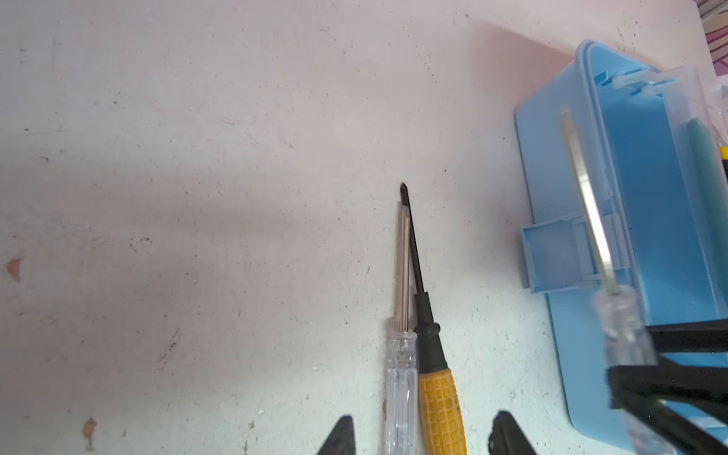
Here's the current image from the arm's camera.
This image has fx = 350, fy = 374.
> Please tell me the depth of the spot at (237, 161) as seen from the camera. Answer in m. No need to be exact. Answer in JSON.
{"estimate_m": 0.19}
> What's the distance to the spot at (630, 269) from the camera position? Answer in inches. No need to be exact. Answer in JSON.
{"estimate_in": 7}
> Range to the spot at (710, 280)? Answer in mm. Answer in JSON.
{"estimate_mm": 217}
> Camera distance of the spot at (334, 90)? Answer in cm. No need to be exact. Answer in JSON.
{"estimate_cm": 22}
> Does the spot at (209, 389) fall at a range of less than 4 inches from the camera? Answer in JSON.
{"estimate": false}
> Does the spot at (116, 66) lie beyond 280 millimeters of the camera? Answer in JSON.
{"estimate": false}
